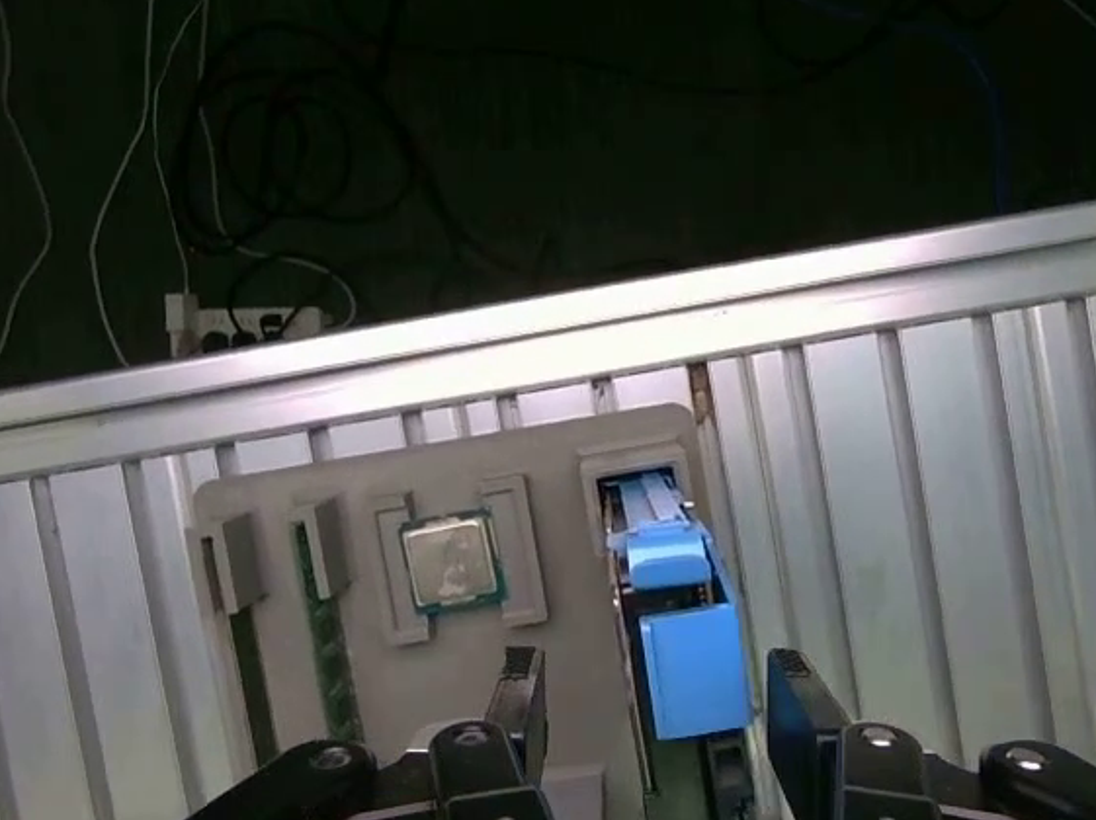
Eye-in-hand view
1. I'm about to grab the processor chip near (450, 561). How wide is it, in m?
Just about 0.036 m.
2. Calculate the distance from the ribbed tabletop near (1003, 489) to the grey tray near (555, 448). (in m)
0.187 m or so.
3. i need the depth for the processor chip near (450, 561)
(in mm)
About 300 mm.
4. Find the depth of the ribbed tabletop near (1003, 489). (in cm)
That's 32.1 cm.
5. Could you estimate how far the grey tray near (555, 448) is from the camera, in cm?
31.2 cm or so.
